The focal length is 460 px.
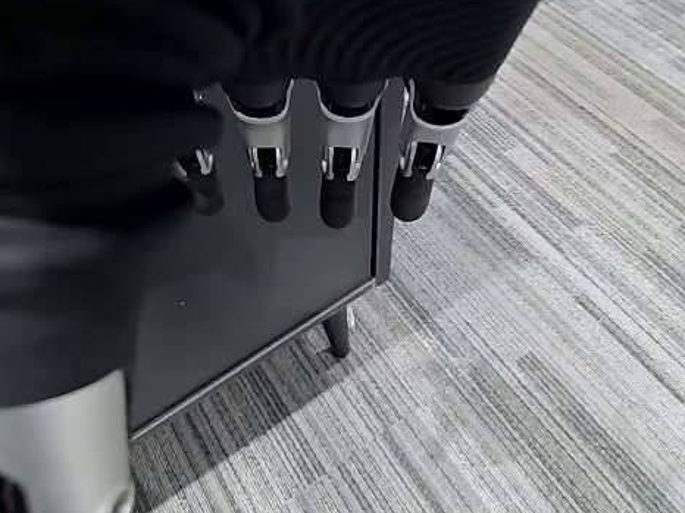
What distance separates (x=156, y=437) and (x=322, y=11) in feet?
2.096

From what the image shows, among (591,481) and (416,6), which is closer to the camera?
(416,6)

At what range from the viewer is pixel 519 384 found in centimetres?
60.8

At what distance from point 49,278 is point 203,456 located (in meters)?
0.602

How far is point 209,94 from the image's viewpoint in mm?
204

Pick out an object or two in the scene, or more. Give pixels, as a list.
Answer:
- striped grey floor (606, 315)

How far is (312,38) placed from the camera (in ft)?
0.258

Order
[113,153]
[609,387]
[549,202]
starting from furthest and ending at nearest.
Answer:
[549,202] > [609,387] > [113,153]

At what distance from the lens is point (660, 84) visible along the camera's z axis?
891 mm

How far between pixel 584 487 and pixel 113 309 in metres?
0.629

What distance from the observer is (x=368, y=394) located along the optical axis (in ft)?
1.999

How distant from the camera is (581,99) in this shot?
0.884 m

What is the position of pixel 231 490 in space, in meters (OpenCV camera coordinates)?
(-0.141, 0.296, 0.553)

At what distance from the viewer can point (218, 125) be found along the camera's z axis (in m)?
0.076

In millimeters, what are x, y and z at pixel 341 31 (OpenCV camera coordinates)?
(0, -36, 79)

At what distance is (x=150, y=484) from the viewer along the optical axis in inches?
22.13

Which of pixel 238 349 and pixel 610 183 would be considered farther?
pixel 610 183

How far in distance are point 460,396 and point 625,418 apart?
0.197 metres
